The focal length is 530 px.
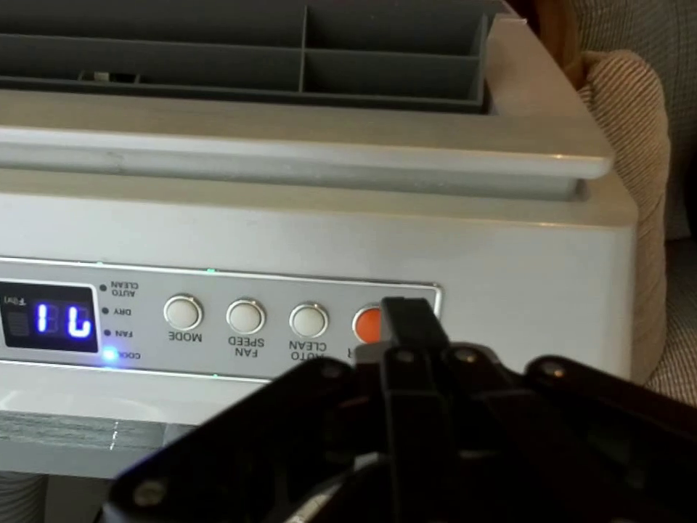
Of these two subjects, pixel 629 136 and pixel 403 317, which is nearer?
pixel 403 317

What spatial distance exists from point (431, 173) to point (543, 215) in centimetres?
4.5

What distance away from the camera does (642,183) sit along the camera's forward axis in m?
0.42

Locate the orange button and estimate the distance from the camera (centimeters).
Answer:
[365,325], 21.5 centimeters

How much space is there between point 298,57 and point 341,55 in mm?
20

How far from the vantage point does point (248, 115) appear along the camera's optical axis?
21.5 cm

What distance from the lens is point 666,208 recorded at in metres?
0.60

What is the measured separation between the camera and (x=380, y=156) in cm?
20.3

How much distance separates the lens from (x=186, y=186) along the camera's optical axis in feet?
0.67

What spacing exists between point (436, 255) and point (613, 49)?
41.5 centimetres

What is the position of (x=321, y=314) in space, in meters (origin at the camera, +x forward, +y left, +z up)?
(0.213, 0.011, -0.021)

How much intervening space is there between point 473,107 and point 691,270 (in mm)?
474

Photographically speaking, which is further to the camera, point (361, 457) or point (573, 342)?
point (573, 342)

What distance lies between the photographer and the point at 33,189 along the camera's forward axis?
19.8 centimetres

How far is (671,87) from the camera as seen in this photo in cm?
53.3

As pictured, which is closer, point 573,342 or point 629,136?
point 573,342

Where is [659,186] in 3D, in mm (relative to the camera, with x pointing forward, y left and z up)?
(432, -240, 58)

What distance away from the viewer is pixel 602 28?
0.50 m

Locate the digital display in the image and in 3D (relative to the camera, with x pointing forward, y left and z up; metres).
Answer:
(49,317), at (0.211, 0.123, -0.023)
